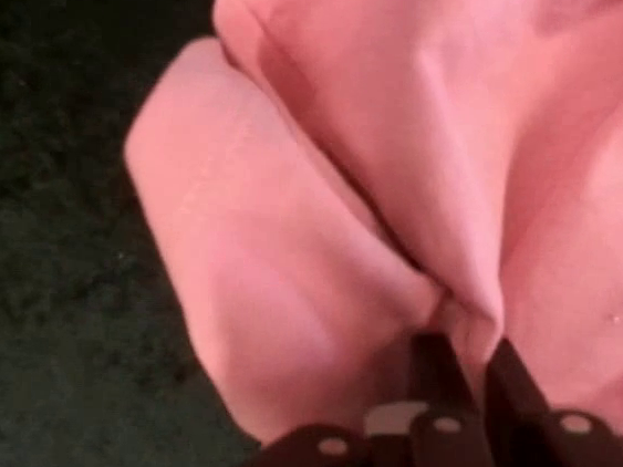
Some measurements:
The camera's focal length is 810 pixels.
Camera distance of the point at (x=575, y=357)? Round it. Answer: Around 17 cm
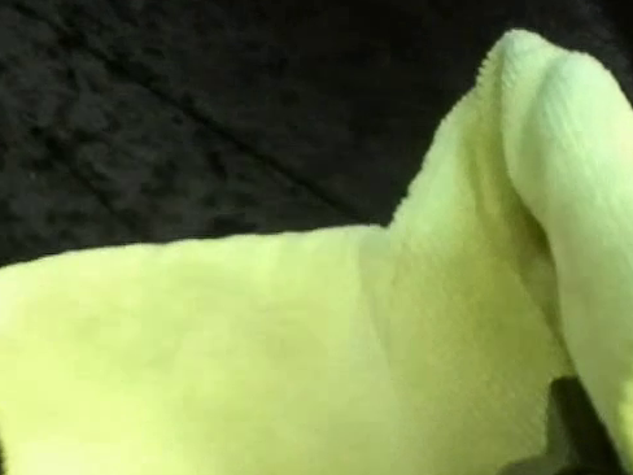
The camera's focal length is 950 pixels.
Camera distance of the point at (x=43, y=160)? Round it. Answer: Around 27 cm
